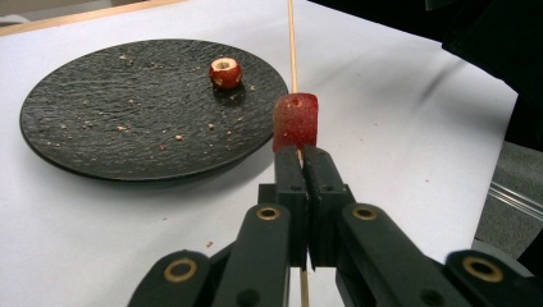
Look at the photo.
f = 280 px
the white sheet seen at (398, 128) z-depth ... 265mm
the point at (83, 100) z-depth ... 230mm
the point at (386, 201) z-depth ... 199mm
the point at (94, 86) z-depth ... 245mm
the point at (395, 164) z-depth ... 228mm
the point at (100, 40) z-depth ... 345mm
